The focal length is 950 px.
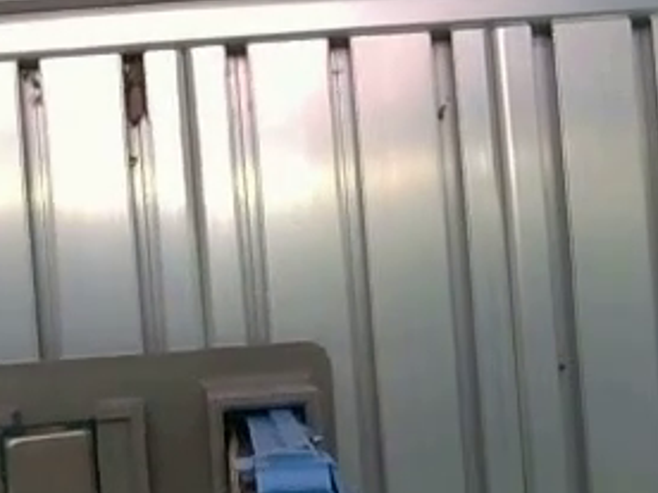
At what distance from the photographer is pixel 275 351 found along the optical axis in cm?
35.5

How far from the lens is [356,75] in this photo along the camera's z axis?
0.373 metres

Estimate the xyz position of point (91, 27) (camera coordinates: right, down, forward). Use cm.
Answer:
(-9.1, -8.4, 36.1)

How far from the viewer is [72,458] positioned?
336mm

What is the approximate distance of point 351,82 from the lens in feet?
1.237

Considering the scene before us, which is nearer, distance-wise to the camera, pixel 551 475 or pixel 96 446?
pixel 96 446

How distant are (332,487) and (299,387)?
0.444 ft

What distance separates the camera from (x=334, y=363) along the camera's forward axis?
0.365m

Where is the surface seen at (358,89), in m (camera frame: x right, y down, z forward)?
(0.011, -0.061, 0.373)

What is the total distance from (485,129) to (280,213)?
0.087m

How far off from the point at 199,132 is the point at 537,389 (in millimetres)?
165

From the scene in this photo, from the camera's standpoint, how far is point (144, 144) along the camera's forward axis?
1.215ft

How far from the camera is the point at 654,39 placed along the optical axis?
1.272 feet

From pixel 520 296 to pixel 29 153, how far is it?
199 mm

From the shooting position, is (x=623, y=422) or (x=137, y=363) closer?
(x=137, y=363)

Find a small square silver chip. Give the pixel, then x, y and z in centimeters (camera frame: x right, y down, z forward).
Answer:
[53,475], at (-10.0, 8.3, 33.3)

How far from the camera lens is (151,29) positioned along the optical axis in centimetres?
36.4
